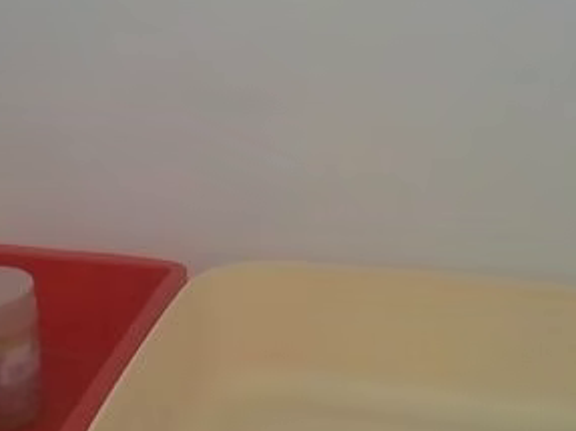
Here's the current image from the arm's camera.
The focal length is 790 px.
Q: Tell me if pixel (x=89, y=73) is nearer to the camera than 30 cm. Answer yes or no.
A: no
Q: Pixel (x=89, y=73) to pixel (x=336, y=337), how far?
A: The distance from pixel (x=89, y=73) to pixel (x=336, y=337) is 23.7 cm.
Q: How far away does pixel (x=211, y=309) sit from the point where this was shot?
A: The z-distance from the camera to pixel (x=211, y=309) is 44.5 cm.
Q: I'd like to know the distance between pixel (x=97, y=57) and pixel (x=432, y=141).
A: From pixel (x=97, y=57) to pixel (x=432, y=141) it is 21.9 cm.
Q: Can you estimate how far pixel (x=314, y=65) is from pixel (x=211, y=309)?
A: Going straight from pixel (x=211, y=309) to pixel (x=314, y=65) covers 16.1 cm.
Q: Report the depth value at pixel (x=336, y=337).
A: The camera's distance to pixel (x=336, y=337) comes out to 46.3 cm.
Q: From the camera, how far is pixel (x=432, y=141)?
A: The distance from the camera to pixel (x=432, y=141) is 49.5 cm.
Q: depth from camera for pixel (x=470, y=109)
A: Pixel (x=470, y=109) is at a depth of 48.4 cm.
